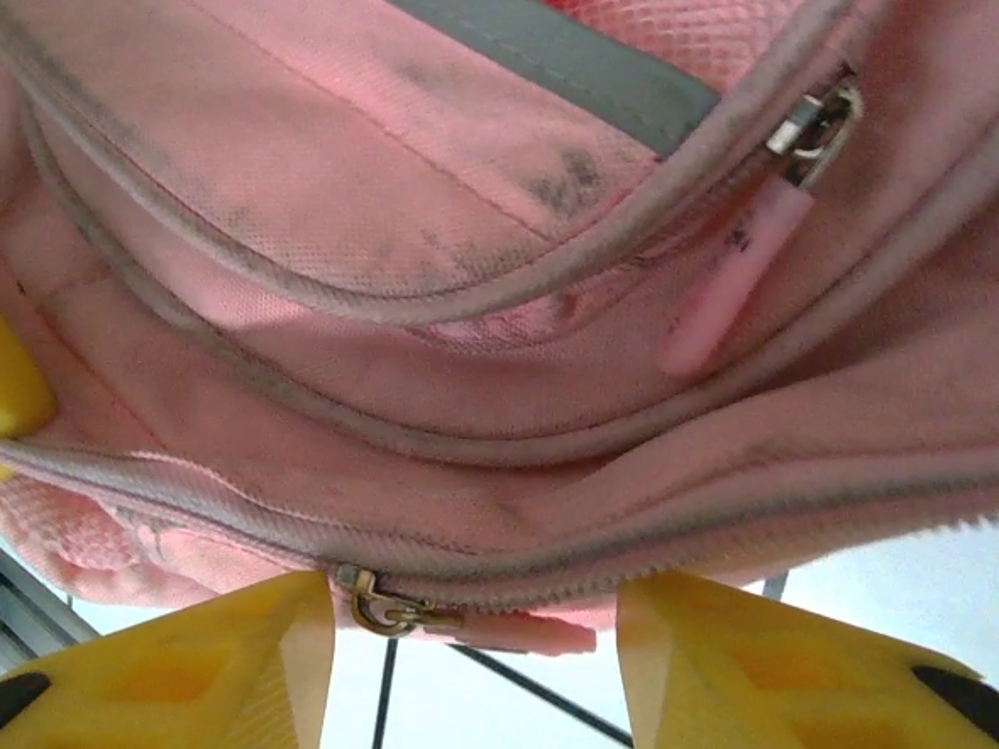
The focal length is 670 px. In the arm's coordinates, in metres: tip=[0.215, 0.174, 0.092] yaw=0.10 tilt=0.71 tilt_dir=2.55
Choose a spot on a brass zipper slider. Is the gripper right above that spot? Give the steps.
Brass zipper slider: pixel (376, 602)
Where the gripper would land: (477, 599)
Offset right in the picture: about -0.014 m
Offset up in the picture: about -0.002 m
Picture right, in the arm's axes = (cos(yaw), sin(yaw)) = (cos(0.10), sin(0.10)) = (0.995, 0.100)
Picture up, in the arm's axes = (-sin(yaw), cos(yaw)) = (-0.100, 0.995)
Move = offset right * picture right + offset up * picture up = -0.014 * (0.995, 0.100) + (-0.002) * (-0.100, 0.995) = (-0.014, -0.003) m
Goal = tip + move = (0.215, 0.174) + (-0.014, -0.003) = (0.201, 0.171) m
Distance to move = sqrt((-0.014)^2 + (-0.003)^2) = 0.014 m
Lined up (within 0.02 m)? 0.014 < 0.02, so yes
